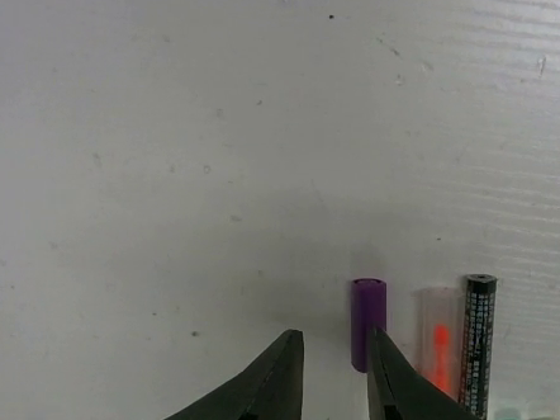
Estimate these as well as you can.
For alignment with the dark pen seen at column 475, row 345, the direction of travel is right.
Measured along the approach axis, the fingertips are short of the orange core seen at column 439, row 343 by 0.9 cm.
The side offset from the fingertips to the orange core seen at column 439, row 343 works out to 3.4 cm to the right.
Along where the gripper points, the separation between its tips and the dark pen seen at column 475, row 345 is 0.6 cm.
